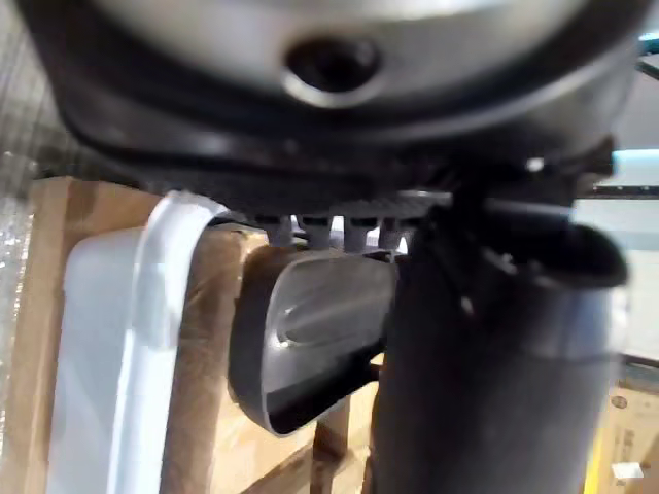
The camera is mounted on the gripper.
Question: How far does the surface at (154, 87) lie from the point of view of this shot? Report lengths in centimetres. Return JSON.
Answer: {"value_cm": 5}

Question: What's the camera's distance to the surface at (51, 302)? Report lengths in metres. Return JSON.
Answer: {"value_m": 0.47}

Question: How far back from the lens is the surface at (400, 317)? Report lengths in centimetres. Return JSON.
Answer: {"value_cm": 6}

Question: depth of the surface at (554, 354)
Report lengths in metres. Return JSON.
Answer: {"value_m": 0.04}

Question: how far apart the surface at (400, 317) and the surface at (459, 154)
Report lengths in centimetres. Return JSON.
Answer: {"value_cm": 3}

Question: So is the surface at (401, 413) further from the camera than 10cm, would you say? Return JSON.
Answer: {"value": false}

